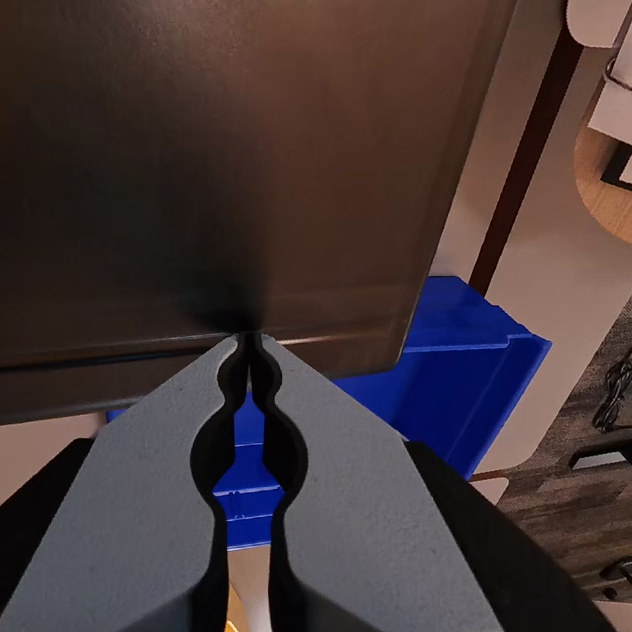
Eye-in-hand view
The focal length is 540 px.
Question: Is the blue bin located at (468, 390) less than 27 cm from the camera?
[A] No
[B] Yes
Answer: A

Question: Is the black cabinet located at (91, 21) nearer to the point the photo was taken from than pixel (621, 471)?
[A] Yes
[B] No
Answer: A

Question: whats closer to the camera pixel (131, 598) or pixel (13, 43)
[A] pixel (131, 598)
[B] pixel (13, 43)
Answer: A

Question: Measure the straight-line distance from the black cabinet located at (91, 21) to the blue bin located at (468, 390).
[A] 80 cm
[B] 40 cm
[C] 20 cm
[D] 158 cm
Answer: B

